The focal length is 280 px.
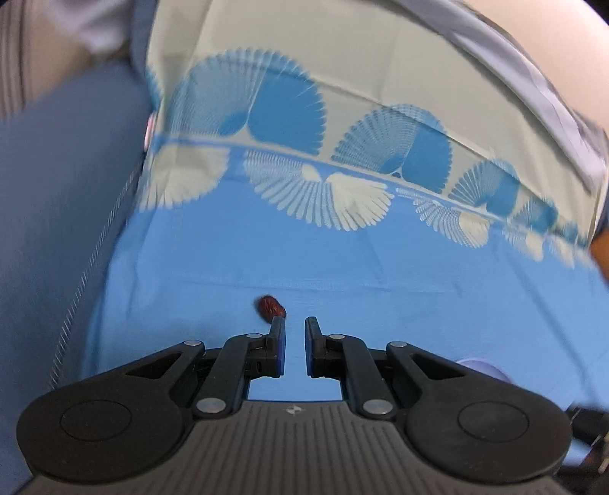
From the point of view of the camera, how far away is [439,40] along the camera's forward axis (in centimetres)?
36.8

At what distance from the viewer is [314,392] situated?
0.846 feet

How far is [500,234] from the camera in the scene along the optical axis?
584mm

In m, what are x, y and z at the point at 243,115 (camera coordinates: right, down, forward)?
(-0.086, -0.225, 0.416)

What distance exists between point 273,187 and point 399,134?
266 mm

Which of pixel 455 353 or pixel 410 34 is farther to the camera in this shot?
pixel 410 34

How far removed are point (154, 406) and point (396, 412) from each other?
2.29 inches

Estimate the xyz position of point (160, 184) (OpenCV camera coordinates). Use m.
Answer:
(-0.216, -0.112, 0.404)

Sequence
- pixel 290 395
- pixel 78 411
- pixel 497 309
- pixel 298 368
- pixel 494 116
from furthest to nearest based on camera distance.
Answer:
pixel 494 116 > pixel 497 309 > pixel 298 368 > pixel 290 395 > pixel 78 411

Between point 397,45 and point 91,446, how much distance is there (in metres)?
0.57

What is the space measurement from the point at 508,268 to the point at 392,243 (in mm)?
322

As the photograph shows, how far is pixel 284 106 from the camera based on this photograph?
423 mm

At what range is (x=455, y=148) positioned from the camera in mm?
514

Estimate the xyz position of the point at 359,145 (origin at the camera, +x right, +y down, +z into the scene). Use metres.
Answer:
(0.117, -0.201, 0.489)

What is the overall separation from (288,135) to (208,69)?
0.588 ft

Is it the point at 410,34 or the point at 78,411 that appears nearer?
the point at 78,411

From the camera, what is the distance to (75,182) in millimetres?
198

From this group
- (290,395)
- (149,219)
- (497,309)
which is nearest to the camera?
(290,395)

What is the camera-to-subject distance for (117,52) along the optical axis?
324 mm

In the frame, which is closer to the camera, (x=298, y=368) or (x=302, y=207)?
(x=298, y=368)

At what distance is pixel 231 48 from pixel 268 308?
0.38 metres

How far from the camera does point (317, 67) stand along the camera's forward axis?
1.277 ft

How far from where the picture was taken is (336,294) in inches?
13.75
